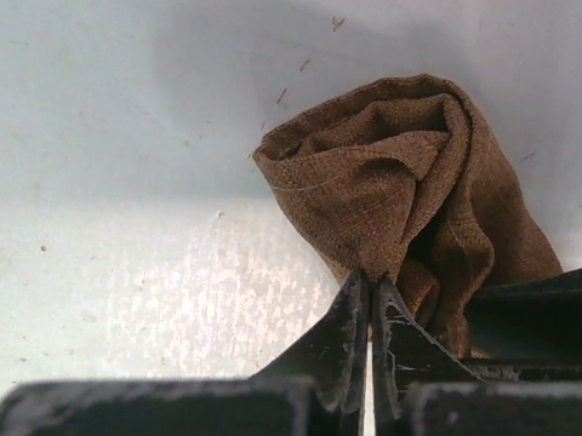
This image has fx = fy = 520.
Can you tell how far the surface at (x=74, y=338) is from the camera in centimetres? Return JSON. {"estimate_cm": 17.2}
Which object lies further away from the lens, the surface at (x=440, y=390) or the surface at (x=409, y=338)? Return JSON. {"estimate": "surface at (x=409, y=338)"}
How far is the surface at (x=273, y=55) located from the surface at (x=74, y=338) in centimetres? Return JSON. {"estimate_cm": 10.5}
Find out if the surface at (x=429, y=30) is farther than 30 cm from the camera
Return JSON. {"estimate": false}
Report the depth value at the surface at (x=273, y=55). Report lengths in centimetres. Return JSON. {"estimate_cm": 15.3}
